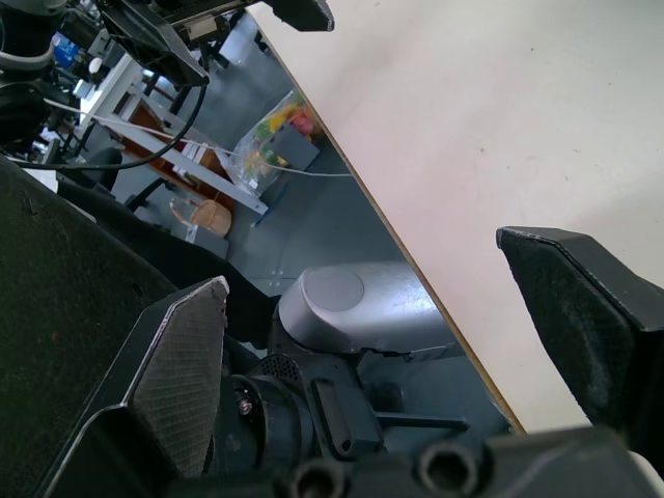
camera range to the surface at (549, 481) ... 4.3 cm.
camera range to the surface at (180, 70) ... 17.4 cm.
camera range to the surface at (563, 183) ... 18.4 cm.
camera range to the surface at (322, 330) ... 35.6 cm.
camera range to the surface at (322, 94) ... 35.8 cm.
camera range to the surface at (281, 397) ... 28.7 cm.
